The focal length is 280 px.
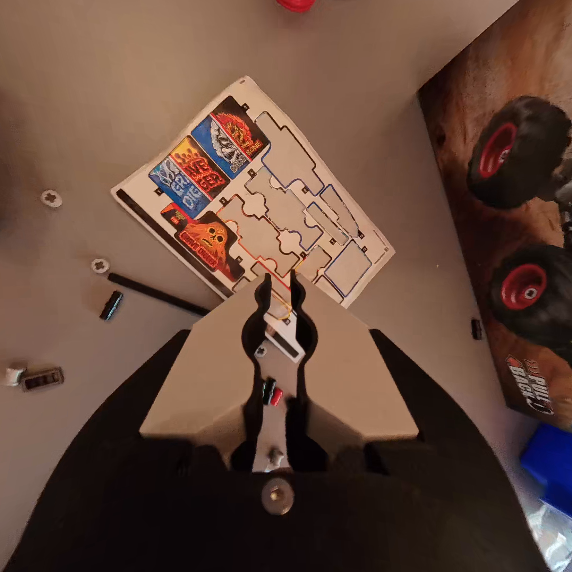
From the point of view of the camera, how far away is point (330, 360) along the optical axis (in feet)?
0.27

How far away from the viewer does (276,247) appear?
177 millimetres

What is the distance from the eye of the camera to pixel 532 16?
14.1 centimetres

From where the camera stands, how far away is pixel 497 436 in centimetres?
23.6

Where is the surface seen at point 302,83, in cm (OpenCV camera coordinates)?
(1.0, -12.5, 18.2)

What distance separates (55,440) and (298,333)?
0.15 m

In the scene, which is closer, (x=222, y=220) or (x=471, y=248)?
(x=222, y=220)

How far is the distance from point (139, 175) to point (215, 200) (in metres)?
0.04

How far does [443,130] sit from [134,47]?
19.3cm

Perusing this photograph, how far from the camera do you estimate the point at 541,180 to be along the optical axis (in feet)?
0.52

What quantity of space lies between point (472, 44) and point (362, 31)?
6.8 cm

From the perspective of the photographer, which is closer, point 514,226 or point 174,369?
point 174,369

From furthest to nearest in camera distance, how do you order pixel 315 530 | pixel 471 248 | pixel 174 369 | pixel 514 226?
1. pixel 471 248
2. pixel 514 226
3. pixel 174 369
4. pixel 315 530

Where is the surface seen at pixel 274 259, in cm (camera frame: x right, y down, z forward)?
(-0.7, -1.6, 17.6)

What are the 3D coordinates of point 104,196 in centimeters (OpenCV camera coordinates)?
(-9.6, -4.7, 14.9)

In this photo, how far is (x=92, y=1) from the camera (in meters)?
0.15

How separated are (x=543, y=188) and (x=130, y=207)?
0.22m

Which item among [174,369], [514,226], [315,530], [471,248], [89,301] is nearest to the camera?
[315,530]

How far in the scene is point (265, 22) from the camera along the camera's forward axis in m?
0.17

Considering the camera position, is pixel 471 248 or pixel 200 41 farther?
pixel 471 248

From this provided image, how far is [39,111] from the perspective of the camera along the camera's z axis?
141mm

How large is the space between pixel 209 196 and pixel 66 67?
8.9 centimetres

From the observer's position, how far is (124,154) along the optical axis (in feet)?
0.50
